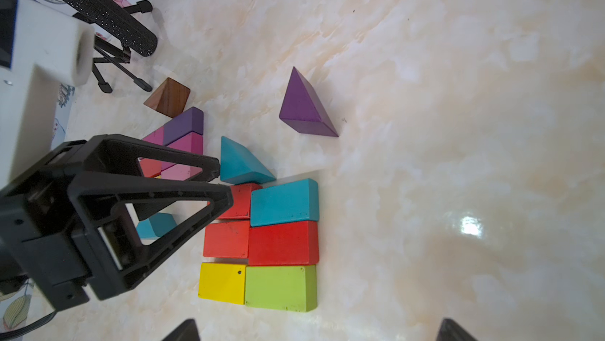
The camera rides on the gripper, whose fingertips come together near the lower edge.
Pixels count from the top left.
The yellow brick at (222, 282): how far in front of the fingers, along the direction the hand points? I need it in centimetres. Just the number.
10.0
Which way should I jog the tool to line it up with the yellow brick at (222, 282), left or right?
left
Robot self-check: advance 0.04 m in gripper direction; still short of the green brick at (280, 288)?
yes
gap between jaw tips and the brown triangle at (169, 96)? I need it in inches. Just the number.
13.0
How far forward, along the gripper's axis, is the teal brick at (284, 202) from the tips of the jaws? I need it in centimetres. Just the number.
11.1
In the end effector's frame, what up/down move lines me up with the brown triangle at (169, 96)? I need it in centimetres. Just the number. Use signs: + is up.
5.6
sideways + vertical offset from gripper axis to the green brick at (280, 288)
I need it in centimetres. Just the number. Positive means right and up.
(-2.9, -5.2)
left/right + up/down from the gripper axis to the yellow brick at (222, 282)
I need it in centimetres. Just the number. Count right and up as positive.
(-8.6, -7.3)
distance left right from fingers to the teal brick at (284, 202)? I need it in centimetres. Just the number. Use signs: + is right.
-2.8
